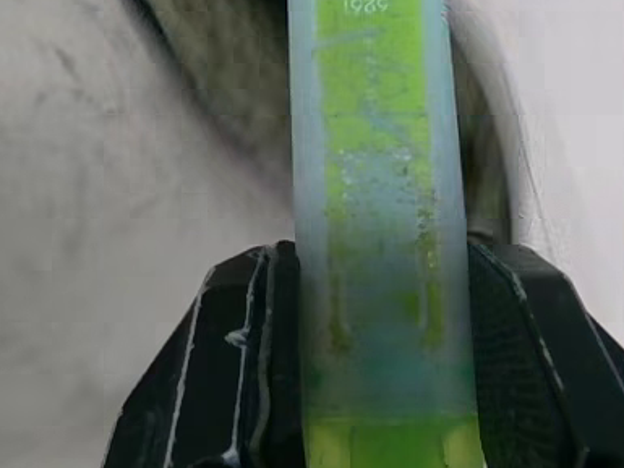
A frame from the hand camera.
1. How far away from the viewer does the highlighter @ <375, 144> sit in cm? Digits only.
9.0
2. Distance of pixel <273, 345> from camera < 20 centimeters?
yes
3. Which would the camera see as farther away: pixel <427, 245> or pixel <177, 378>?
pixel <427, 245>
4. What's the distance from my viewpoint to pixel <31, 21> in cm? Digits only.
18.4
5. Estimate depth: pixel <337, 51>. I need it in cm. Digits only.
9.4
6. distance from the highlighter @ <375, 144> to pixel <273, 345> in cm? Digits only.
3.5
